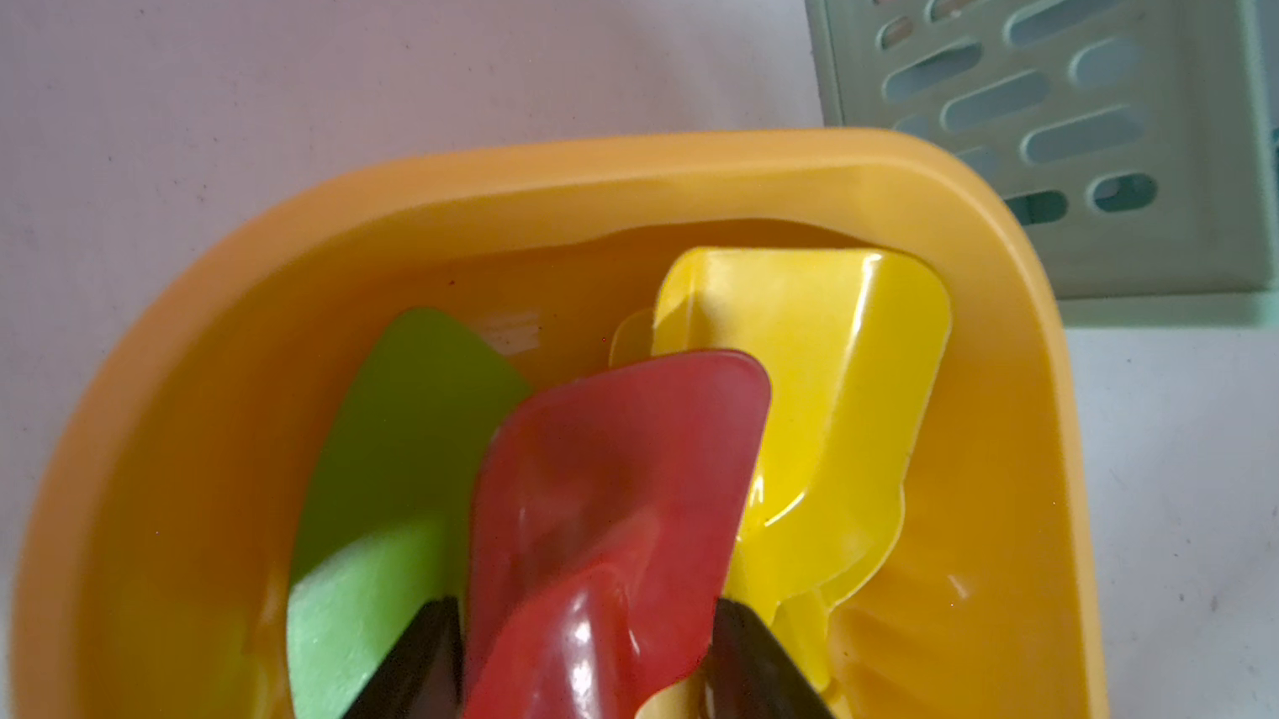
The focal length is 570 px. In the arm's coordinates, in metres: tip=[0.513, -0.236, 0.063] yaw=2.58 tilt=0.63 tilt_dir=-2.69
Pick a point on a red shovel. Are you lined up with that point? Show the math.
Red shovel: at (615, 478)
Spot straight below the gripper: (581, 635)
Offset right in the picture ~ 0.004 m
Offset up in the picture ~ 0.025 m
Picture right, in the arm's axes = (cos(yaw), sin(yaw)) = (cos(2.58), sin(2.58)) = (-0.846, 0.533)
Picture up, in the arm's axes = (-sin(yaw), cos(yaw)) = (-0.533, -0.846)
Move = offset right * picture right + offset up * picture up = 0.004 * (-0.846, 0.533) + 0.025 * (-0.533, -0.846) = (-0.017, -0.019) m
Target = tip + move = (0.513, -0.236) + (-0.017, -0.019) = (0.496, -0.255) m
Length of the move = sqrt((-0.017)**2 + (-0.019)**2) = 0.025 m
Lined up (within 0.02 m)? 0.025 >= 0.02, so no
